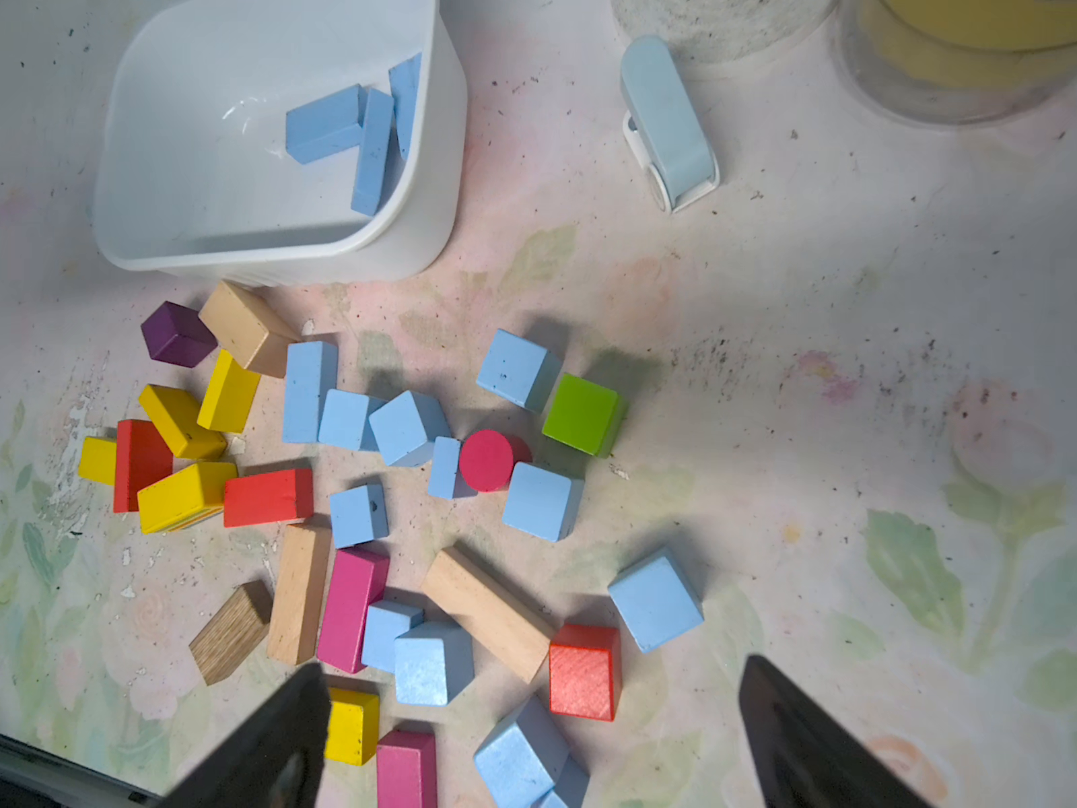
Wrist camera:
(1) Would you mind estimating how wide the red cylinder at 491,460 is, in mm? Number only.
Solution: 30
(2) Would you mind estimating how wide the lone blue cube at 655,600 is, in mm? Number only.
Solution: 30
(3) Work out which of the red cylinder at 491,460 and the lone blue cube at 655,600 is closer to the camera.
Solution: lone blue cube
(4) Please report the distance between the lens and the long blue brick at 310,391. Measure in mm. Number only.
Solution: 290
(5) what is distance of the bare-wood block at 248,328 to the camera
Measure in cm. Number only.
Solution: 29.3
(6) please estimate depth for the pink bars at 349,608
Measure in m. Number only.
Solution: 0.264
